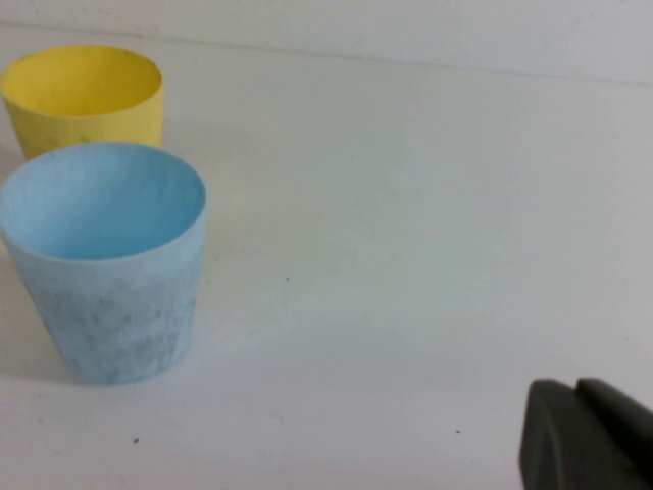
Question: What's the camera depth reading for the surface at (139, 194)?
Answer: 27.4 cm

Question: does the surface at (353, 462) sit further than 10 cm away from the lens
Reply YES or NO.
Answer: YES

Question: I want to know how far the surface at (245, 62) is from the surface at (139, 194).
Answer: 27.8 cm

